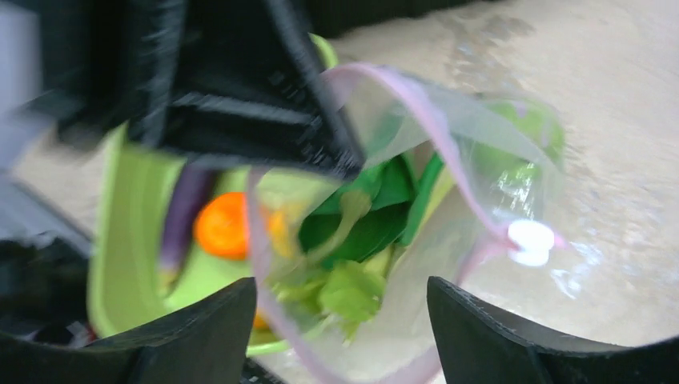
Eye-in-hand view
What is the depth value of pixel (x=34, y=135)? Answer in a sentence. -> The depth is 0.560 meters.
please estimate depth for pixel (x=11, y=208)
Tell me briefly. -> Estimated at 0.519 meters.
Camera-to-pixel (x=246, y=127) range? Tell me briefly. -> 0.128 meters or so.
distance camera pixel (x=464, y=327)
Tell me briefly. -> Close to 0.099 meters.
